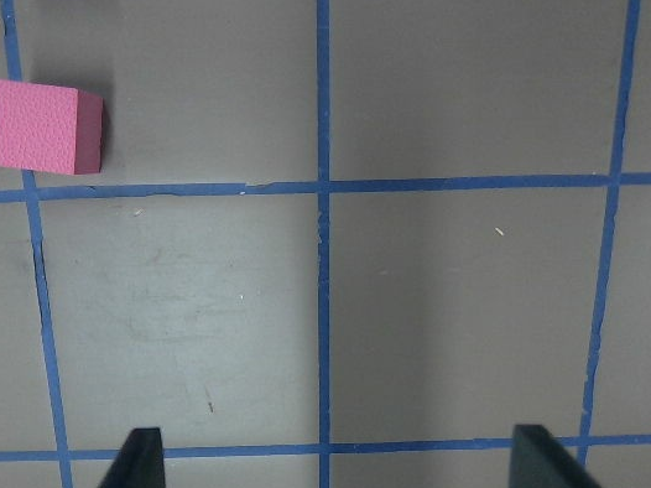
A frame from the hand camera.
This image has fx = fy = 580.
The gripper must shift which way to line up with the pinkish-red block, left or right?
Hmm, left.
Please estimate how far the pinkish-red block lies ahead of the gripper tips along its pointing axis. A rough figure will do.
Around 27 centimetres to go.
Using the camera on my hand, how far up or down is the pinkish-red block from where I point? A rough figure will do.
Should be 10 centimetres up.
